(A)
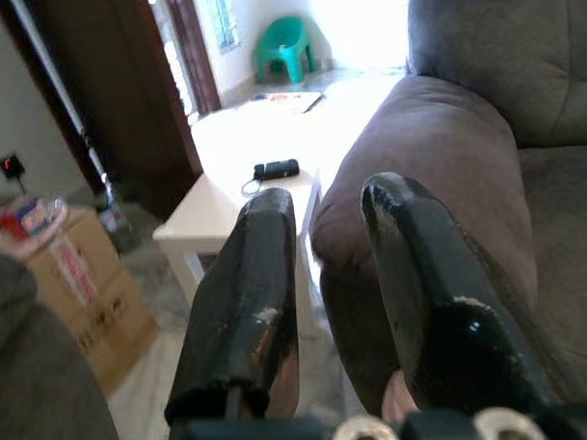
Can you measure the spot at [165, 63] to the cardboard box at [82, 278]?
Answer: ~55.5cm
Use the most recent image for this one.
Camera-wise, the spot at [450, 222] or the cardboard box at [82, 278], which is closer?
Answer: the spot at [450, 222]
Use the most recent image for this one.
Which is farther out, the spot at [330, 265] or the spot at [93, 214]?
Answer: the spot at [93, 214]
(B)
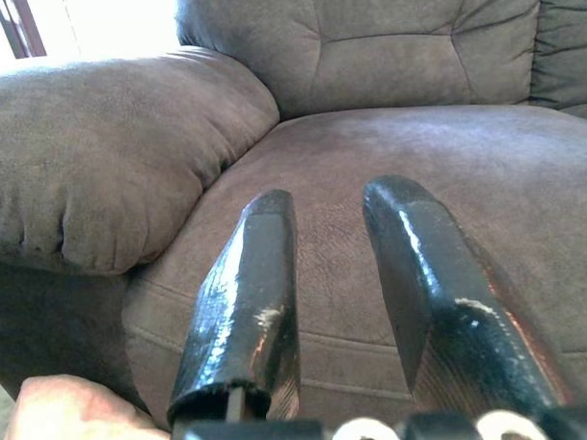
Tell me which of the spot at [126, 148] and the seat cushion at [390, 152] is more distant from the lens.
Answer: the seat cushion at [390, 152]
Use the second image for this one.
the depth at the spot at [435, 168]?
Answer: ~37.3cm
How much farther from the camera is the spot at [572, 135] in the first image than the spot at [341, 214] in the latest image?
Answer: 43.7cm
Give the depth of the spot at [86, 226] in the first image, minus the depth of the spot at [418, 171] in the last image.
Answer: 51.1cm
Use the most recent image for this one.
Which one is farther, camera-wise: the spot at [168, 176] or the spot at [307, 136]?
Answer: the spot at [307, 136]
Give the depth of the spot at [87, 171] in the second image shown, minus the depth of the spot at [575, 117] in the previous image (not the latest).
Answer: -47.8cm
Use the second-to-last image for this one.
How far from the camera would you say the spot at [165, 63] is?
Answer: ~95.1cm
